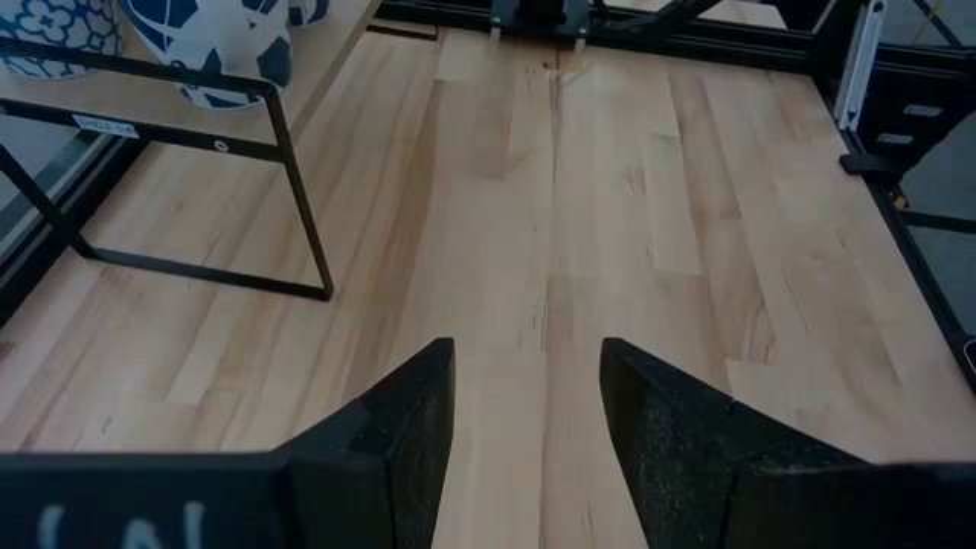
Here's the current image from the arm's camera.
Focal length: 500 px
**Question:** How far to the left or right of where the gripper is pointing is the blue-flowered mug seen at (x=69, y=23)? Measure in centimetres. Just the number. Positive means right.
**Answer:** -23.5

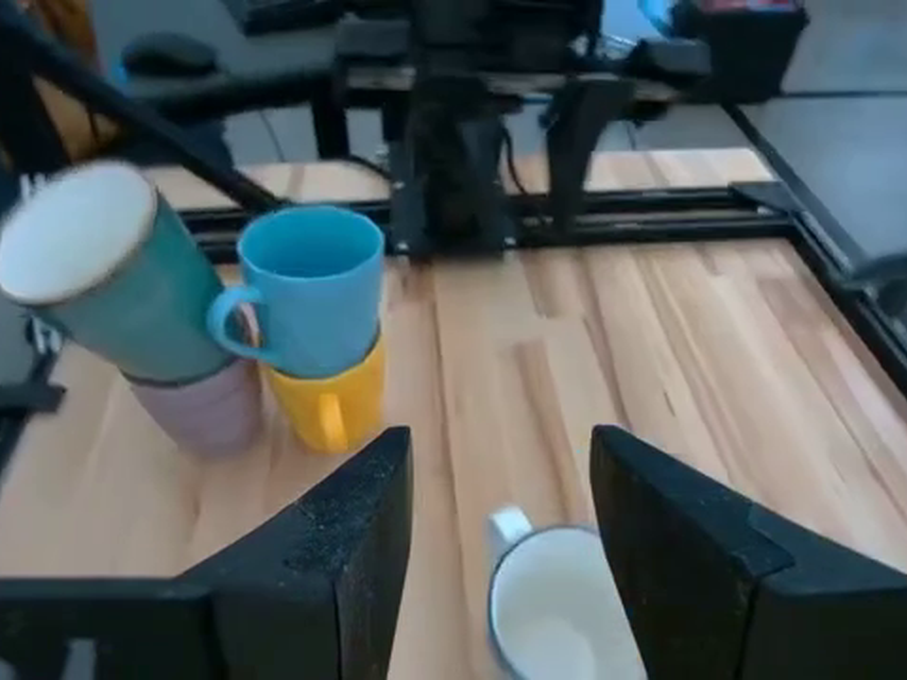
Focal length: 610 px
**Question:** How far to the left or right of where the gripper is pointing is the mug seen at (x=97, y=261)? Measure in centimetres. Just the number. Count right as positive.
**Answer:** -18.4

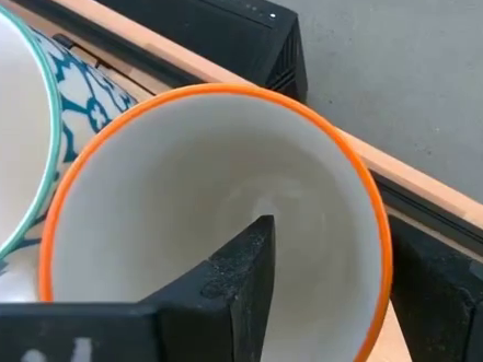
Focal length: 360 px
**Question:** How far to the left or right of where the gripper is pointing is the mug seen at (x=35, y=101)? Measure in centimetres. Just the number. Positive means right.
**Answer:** -8.3

